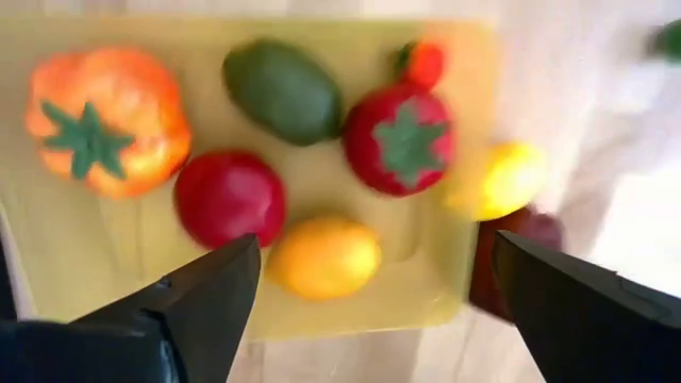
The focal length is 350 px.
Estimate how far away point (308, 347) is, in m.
0.31
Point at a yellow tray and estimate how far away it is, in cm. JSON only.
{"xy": [64, 278], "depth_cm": 22.0}
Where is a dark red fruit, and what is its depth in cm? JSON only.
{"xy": [546, 228], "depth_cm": 24.4}
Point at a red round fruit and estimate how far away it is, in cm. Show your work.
Pixel: (229, 199)
Endpoints: (175, 202), (284, 196)
Apparent size = √((284 - 175)² + (202 - 196)²) = 109 px
Actual size ≈ 6.2 cm
Distance = focal length × actual size / apparent size = 350 × 6.2 / 109 = 19.9 cm
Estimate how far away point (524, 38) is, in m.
0.24
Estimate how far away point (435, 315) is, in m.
0.24
